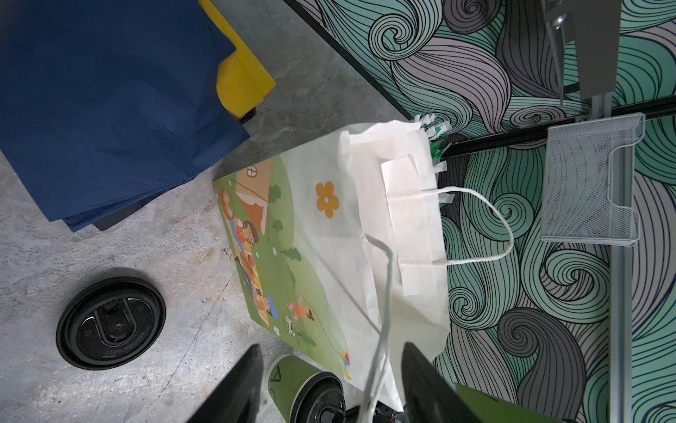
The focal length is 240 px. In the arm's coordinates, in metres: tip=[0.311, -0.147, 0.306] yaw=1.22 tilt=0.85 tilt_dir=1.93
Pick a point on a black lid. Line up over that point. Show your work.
Black lid: pixel (111, 322)
Where the gripper would land: (183, 267)
Error right in the image ≈ -0.070 m
Error up in the image ≈ -0.045 m
Image right, in the arm's axes = (cos(yaw), sin(yaw)) = (cos(1.22), sin(1.22)) = (0.344, 0.939)
Image up, in the arm's axes = (-sin(yaw), cos(yaw)) = (-0.939, 0.344)
Move = error right * image right + error up * image up = -0.070 * (0.344, 0.939) + (-0.045) * (-0.939, 0.344) = (0.018, -0.081) m
New position = tip + move = (0.311, -0.147) + (0.018, -0.081) = (0.329, -0.228) m
Length of the move = sqrt(0.018^2 + (-0.081)^2) = 0.083 m
Already lined up (within 0.02 m)? 0.083 >= 0.02, so no
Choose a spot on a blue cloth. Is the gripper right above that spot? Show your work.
Blue cloth: pixel (116, 122)
Where the gripper would land: (183, 267)
Error right in the image ≈ -0.069 m
Error up in the image ≈ 0.140 m
Image right, in the arm's axes = (cos(yaw), sin(yaw)) = (cos(1.22), sin(1.22)) = (0.344, 0.939)
Image up, in the arm's axes = (-sin(yaw), cos(yaw)) = (-0.939, 0.344)
Move = error right * image right + error up * image up = -0.069 * (0.344, 0.939) + 0.140 * (-0.939, 0.344) = (-0.155, -0.017) m
New position = tip + move = (0.311, -0.147) + (-0.155, -0.017) = (0.156, -0.164) m
Length of the move = sqrt((-0.155)^2 + (-0.017)^2) = 0.156 m
Lined up (within 0.02 m)? 0.156 >= 0.02, so no
